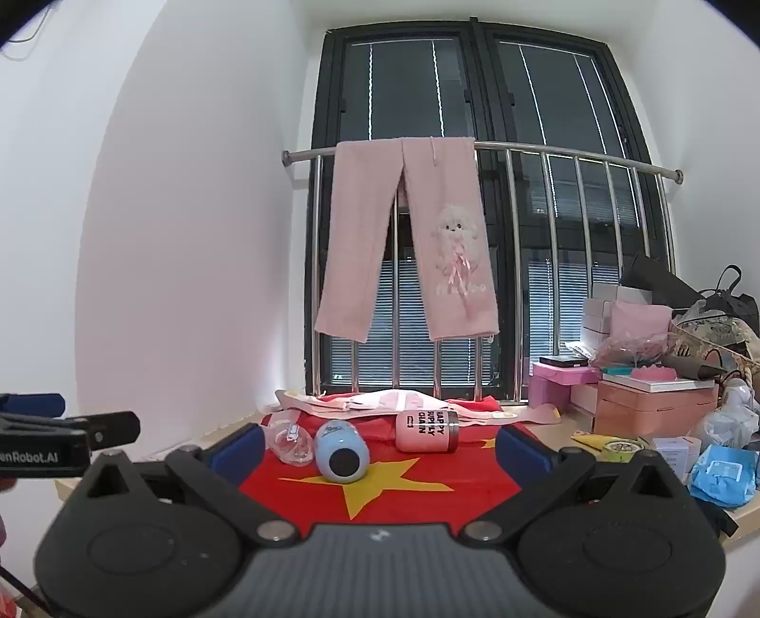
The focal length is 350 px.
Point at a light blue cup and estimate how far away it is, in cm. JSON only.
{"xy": [342, 452], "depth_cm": 50.6}
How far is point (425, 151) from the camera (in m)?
1.038
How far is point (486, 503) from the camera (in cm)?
43.0
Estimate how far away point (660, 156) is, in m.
1.036
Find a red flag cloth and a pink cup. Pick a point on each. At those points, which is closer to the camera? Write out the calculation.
Red flag cloth: at (404, 495), depth: about 46.9 cm
Pink cup: at (428, 430), depth: about 63.8 cm
Comparison: 46.9 < 63.8
Closer: red flag cloth
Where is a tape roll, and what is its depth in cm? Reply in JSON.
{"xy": [618, 449], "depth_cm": 48.1}
